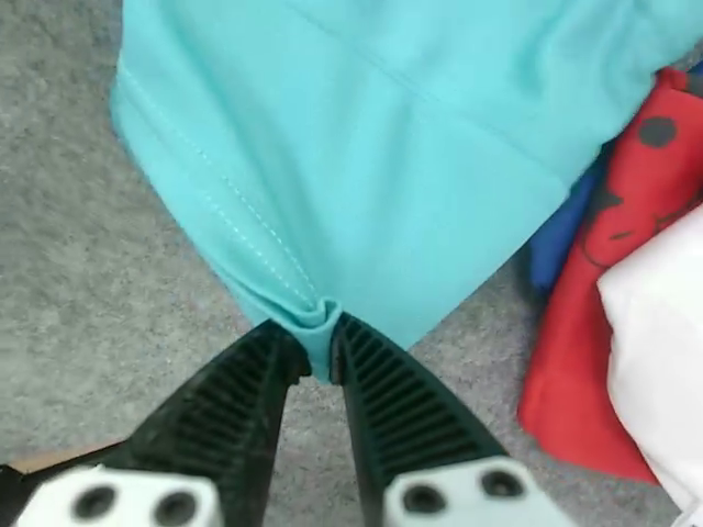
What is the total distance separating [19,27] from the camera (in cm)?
16.8

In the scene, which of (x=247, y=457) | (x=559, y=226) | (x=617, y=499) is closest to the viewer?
(x=247, y=457)

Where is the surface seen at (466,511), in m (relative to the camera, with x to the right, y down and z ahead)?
(0.017, 0.036, 0.072)

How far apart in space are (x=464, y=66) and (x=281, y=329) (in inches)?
4.32

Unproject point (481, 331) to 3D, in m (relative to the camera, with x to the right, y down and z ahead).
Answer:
(0.059, 0.031, 0.215)

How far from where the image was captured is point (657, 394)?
0.17 metres

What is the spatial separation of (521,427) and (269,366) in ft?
0.55

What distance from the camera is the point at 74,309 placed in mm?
202

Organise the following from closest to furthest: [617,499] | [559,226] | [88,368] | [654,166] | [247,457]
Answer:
[247,457] < [654,166] < [559,226] < [88,368] < [617,499]

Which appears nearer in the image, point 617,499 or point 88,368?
point 88,368

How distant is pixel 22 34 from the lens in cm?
16.9

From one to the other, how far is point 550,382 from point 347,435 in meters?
0.09

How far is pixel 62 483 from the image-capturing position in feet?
0.24

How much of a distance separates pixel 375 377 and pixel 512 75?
0.12 m

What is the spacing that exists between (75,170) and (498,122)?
6.02 inches

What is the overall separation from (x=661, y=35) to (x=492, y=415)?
6.43 inches

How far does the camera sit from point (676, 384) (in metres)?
0.16

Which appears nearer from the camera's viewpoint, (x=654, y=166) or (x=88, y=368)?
(x=654, y=166)

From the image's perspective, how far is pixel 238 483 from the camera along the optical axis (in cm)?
8.1

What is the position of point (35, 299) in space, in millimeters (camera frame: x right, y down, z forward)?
(-123, 16, 200)

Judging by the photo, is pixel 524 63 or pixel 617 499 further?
pixel 617 499

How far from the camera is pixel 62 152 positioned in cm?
18.2

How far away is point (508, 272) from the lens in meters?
0.21
